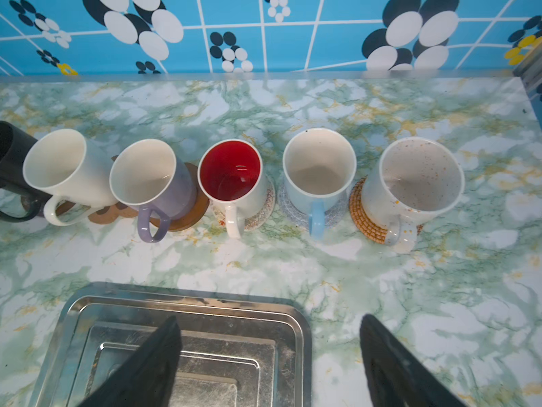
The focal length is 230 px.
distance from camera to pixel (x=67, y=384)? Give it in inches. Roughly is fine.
That's 12 inches.

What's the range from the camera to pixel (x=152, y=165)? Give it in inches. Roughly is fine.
Looks like 13 inches.

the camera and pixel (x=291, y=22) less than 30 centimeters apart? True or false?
false

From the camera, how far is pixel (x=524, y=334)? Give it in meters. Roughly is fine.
0.30 meters.

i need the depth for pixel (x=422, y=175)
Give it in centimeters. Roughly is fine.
Depth: 31 centimeters.

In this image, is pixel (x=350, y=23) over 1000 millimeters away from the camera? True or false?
false

